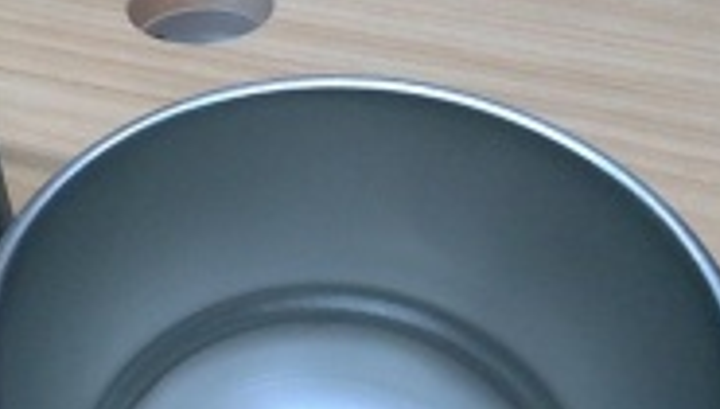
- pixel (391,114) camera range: 4 inches
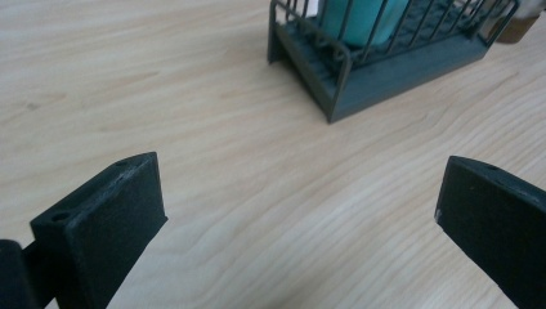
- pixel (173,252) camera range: 6 inches
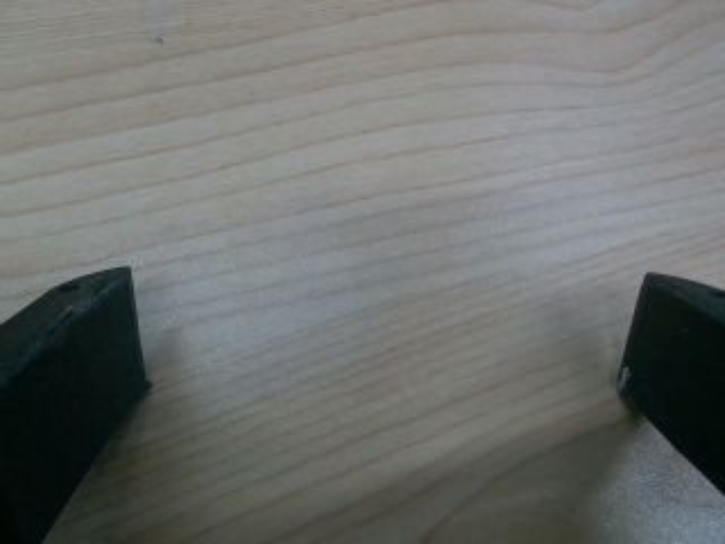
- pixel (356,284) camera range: 4 inches
